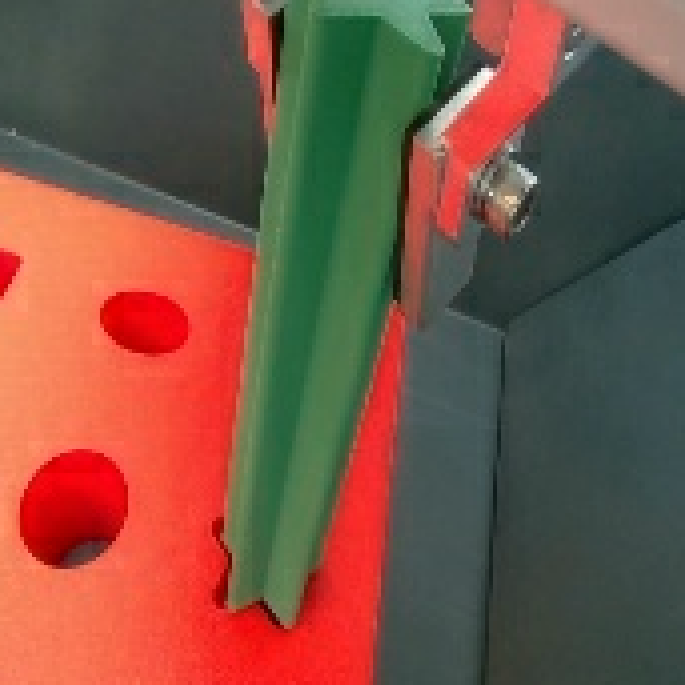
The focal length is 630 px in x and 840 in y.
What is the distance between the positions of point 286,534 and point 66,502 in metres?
0.098

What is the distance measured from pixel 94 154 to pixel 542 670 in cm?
32.3

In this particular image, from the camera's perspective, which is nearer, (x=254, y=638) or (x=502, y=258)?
(x=254, y=638)

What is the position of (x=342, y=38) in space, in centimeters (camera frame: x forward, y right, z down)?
(11.6, 0.0, -4.2)

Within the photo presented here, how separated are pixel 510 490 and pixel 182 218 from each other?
0.721 ft

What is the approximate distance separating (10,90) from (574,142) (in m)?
0.326

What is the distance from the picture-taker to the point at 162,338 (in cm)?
28.0

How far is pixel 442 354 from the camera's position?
0.355 meters

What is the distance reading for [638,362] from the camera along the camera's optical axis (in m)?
0.291

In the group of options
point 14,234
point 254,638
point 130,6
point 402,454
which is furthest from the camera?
point 130,6

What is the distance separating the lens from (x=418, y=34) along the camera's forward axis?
116 mm

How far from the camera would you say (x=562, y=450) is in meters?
0.295

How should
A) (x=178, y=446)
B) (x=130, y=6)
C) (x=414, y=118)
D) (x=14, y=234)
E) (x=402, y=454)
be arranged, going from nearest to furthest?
(x=414, y=118) < (x=178, y=446) < (x=14, y=234) < (x=402, y=454) < (x=130, y=6)

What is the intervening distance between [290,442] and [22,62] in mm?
296

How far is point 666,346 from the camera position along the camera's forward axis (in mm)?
286

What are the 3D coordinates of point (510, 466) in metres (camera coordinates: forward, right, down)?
(0.313, 0.084, 0.047)

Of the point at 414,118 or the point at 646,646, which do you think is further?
the point at 646,646

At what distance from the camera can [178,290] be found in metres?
0.274

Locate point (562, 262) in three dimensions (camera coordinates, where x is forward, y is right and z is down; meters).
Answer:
(0.350, 0.123, -0.034)

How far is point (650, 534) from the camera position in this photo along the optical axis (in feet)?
0.801

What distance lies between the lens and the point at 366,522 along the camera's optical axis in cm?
23.3

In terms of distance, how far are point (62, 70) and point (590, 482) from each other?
331 mm

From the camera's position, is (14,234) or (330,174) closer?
(330,174)
